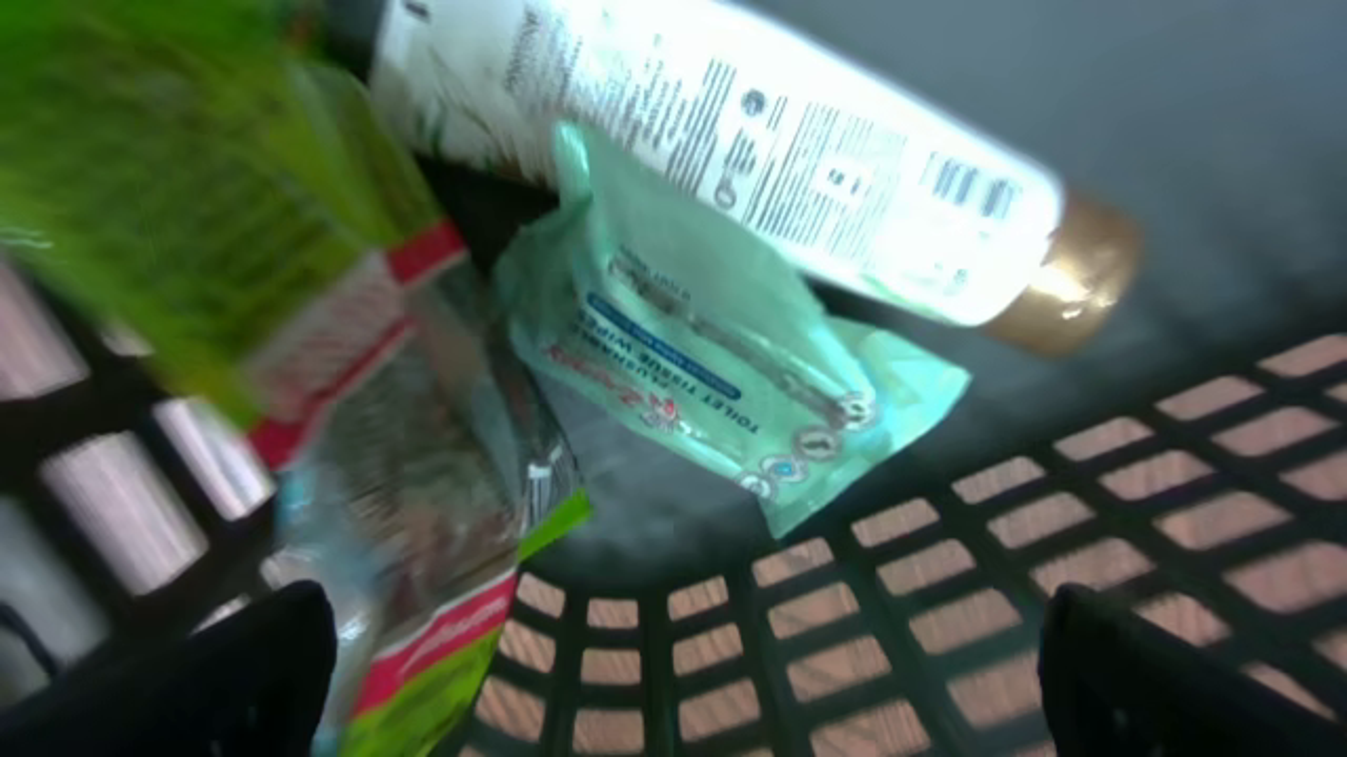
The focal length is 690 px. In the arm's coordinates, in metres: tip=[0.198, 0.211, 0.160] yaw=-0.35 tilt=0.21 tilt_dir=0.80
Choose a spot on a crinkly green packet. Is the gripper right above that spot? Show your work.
Crinkly green packet: at (666, 314)
Spot straight below the gripper: (642, 399)
Offset right in the picture ≈ 0.007 m
Offset up in the picture ≈ 0.026 m
Picture right, in the arm's axes = (cos(yaw), sin(yaw)) = (cos(-0.35), sin(-0.35)) = (0.939, -0.343)
Picture up, in the arm's axes = (-sin(yaw), cos(yaw)) = (0.343, 0.939)
Move = offset right * picture right + offset up * picture up = 0.007 * (0.939, -0.343) + 0.026 * (0.343, 0.939) = (0.015, 0.022) m
Goal = tip + move = (0.198, 0.211) + (0.015, 0.022) = (0.213, 0.233) m
Length of the move = sqrt(0.015^2 + 0.022^2) = 0.027 m
Lined up (within 0.02 m)? 0.027 >= 0.02, so no
